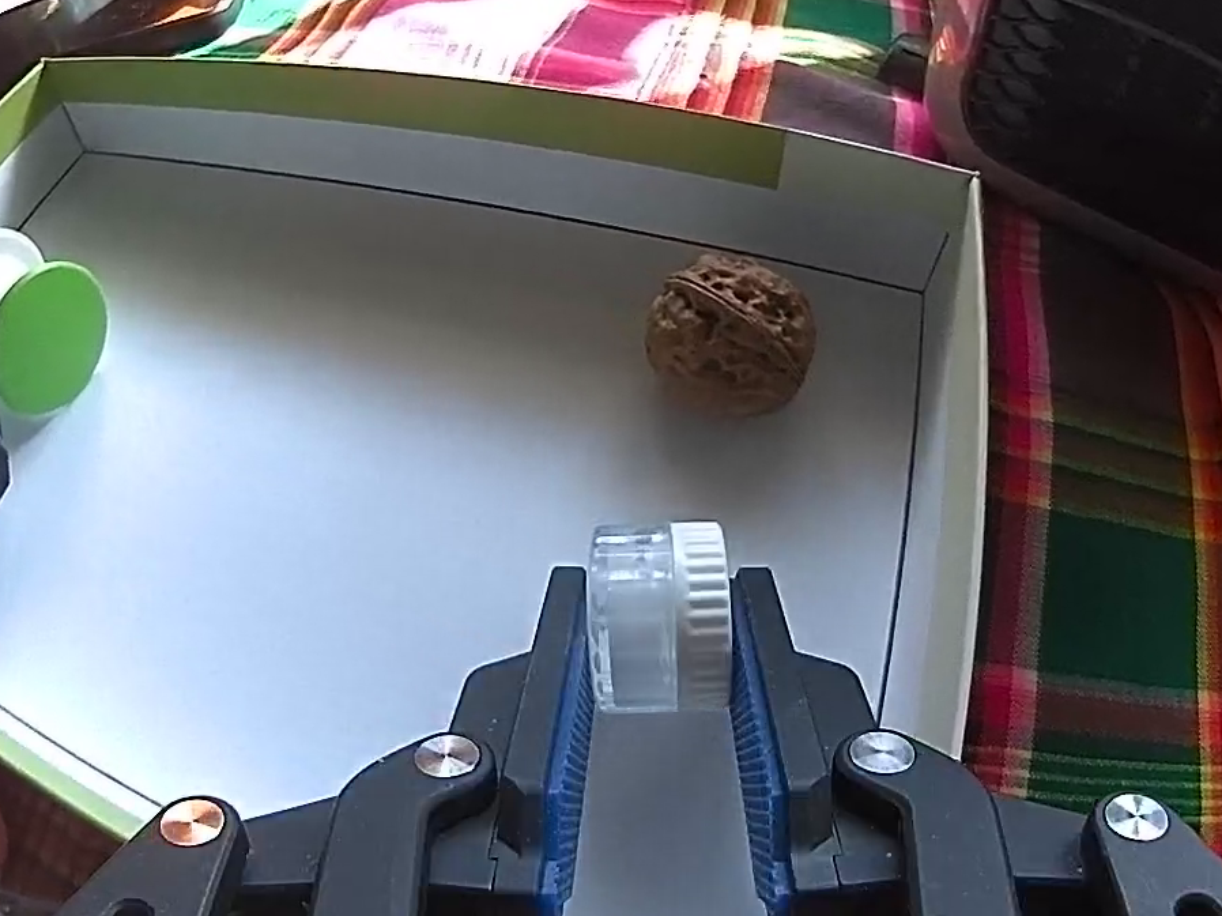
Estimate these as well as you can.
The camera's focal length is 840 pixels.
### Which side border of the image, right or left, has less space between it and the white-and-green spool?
left

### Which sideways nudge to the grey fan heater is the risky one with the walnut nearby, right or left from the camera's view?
left

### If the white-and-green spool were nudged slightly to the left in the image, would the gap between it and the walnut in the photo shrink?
no

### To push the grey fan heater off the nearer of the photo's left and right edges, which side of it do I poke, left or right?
left

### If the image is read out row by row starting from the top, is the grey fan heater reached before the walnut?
yes

